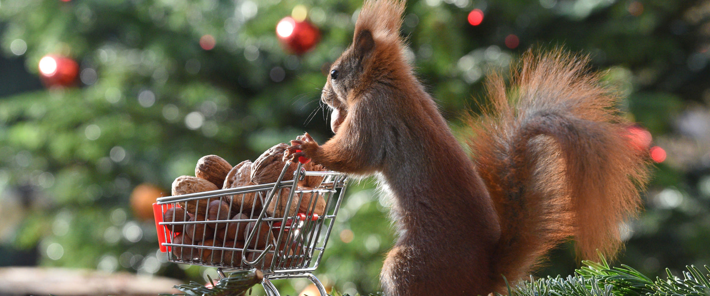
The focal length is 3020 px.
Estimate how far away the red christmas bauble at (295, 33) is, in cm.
230.9
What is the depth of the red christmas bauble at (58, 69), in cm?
293.7
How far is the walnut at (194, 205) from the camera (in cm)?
197.0
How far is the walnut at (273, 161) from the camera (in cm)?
196.3
